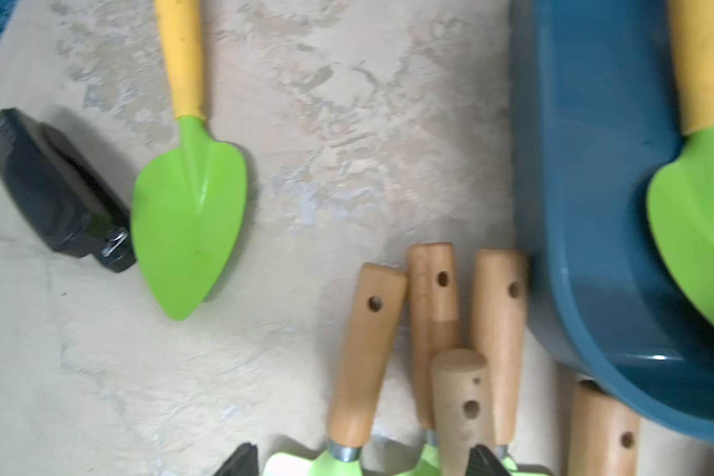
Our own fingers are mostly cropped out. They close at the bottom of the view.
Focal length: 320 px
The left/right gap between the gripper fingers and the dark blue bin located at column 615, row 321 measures 12.4 cm right.
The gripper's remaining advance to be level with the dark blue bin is 7.3 cm.
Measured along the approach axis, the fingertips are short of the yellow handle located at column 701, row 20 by 12.3 cm.
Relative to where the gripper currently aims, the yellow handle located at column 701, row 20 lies 15.7 cm right and 12.1 cm up.
